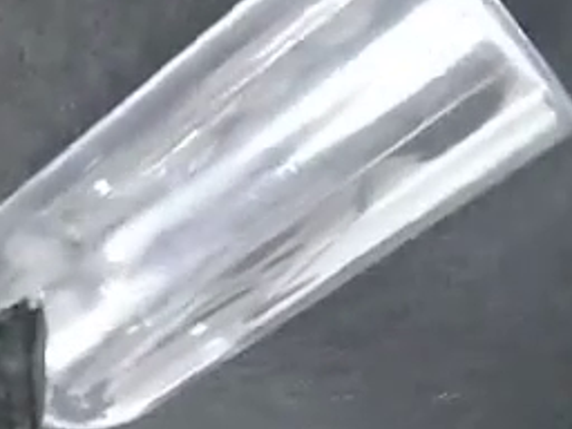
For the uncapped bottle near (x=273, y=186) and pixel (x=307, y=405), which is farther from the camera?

pixel (x=307, y=405)

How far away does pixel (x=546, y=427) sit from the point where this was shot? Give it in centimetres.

20.9 cm

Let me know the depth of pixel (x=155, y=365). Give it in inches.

7.6 in

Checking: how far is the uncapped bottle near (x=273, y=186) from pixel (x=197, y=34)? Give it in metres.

0.031 m

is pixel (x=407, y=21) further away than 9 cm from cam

yep

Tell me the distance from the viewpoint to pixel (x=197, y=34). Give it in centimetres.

15.8 cm

